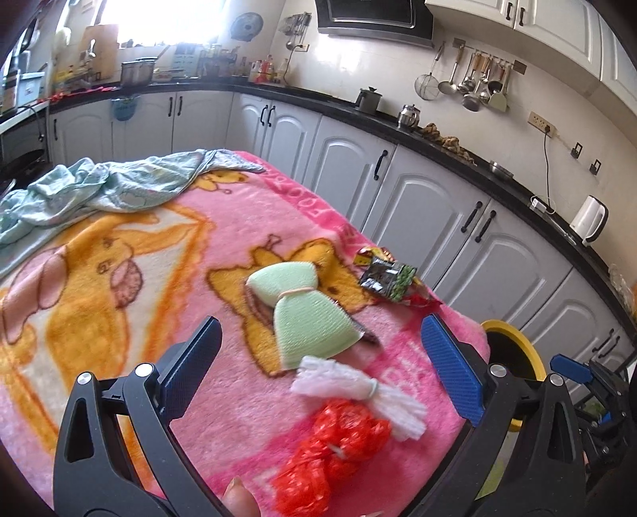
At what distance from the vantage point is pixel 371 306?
1.074ft

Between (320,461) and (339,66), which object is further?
(339,66)

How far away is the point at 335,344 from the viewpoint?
0.233 meters

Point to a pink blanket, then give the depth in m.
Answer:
(131, 319), 0.202 m

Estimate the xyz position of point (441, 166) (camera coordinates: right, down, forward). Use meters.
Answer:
(0.425, -0.300, 0.731)

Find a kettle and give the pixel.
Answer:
(588, 218)

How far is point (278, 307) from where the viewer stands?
0.243 m

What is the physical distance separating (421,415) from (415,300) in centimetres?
18.1

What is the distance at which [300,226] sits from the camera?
1.413 ft

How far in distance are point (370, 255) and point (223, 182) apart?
0.348 meters

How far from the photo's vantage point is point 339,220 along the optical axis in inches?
18.15

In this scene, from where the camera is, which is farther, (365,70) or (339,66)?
(339,66)

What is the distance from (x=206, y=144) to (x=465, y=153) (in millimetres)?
1602

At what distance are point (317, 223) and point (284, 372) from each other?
290 millimetres

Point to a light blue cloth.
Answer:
(102, 190)

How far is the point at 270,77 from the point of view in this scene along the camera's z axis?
158.1cm

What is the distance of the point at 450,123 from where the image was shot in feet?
3.535

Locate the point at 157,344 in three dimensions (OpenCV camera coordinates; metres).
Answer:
(-0.161, 0.092, 0.194)

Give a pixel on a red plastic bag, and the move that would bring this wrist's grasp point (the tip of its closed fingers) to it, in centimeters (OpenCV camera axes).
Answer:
(335, 449), offset (1.2, 10.7, 0.5)

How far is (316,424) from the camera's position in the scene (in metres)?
0.157
